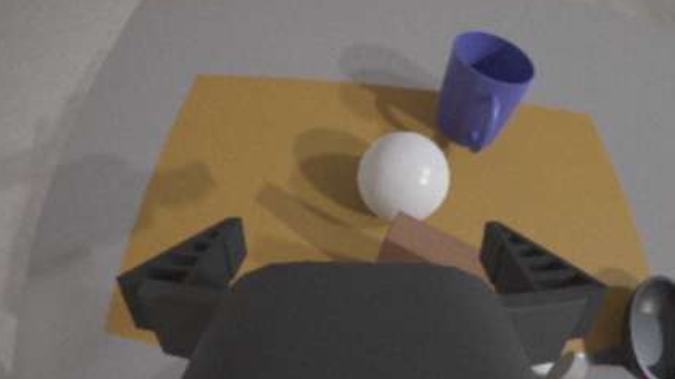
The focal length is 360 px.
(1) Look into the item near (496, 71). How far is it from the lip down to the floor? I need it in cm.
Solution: 8.3 cm
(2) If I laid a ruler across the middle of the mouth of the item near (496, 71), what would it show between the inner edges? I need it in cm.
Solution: 7.4 cm
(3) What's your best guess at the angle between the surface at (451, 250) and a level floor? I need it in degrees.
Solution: 0 deg
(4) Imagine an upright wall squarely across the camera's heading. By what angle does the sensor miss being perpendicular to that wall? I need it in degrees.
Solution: 33 deg
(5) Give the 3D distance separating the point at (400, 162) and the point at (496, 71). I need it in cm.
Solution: 17.5 cm
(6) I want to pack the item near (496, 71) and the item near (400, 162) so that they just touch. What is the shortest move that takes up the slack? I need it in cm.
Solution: 3.7 cm
